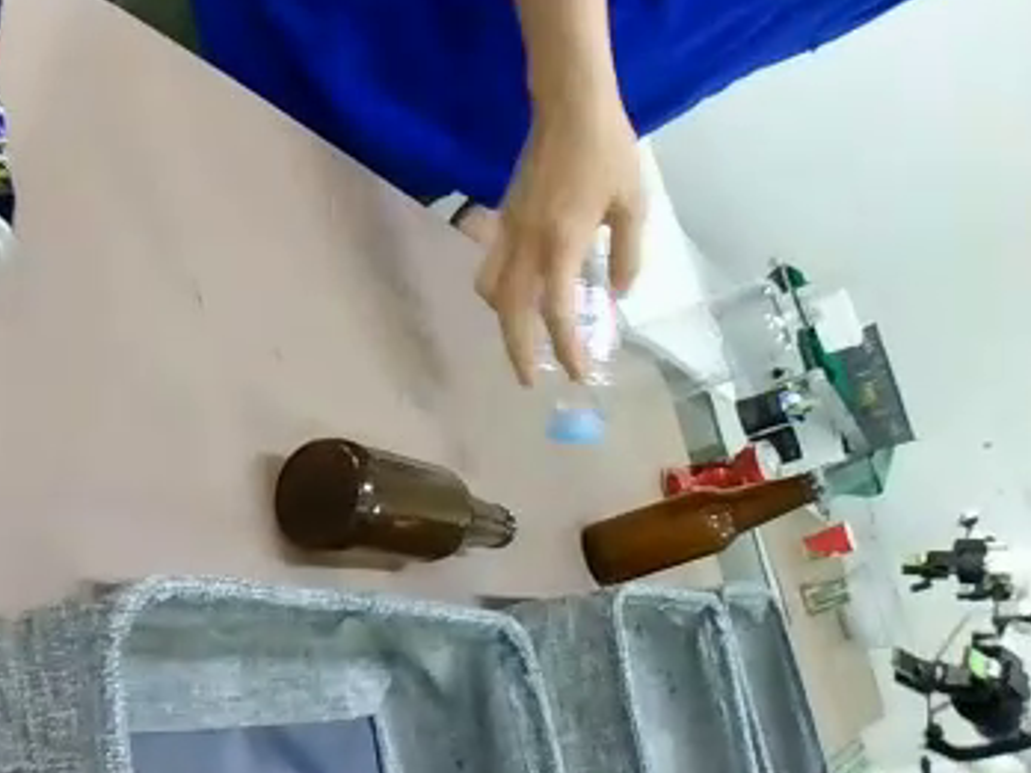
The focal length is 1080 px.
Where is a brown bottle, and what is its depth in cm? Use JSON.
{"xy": [345, 496], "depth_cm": 48.9}
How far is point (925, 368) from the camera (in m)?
3.449
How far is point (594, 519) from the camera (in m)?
0.913
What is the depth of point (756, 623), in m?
1.107
